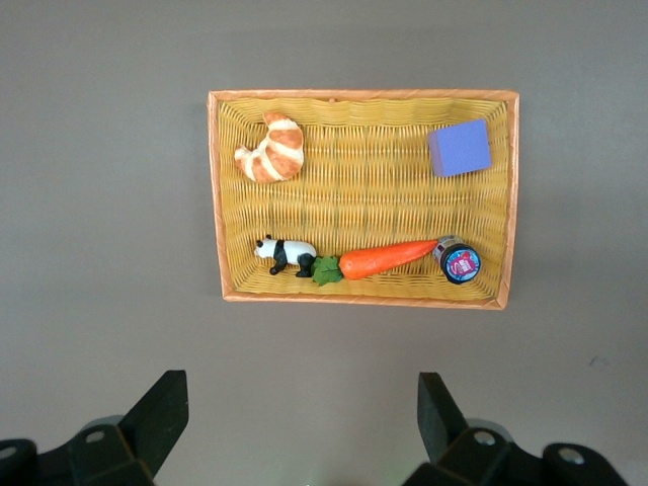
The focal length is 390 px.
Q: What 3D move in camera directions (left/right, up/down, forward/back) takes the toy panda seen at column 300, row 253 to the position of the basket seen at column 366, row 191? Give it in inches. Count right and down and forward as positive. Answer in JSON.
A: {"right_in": 3.7, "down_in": -3.5, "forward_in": 0.3}
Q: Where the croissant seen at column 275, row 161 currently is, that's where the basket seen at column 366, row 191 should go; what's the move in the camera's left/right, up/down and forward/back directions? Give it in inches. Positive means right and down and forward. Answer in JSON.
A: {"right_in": -4.9, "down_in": -1.3, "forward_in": -1.9}
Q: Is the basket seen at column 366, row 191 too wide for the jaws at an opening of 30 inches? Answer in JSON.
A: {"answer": false}
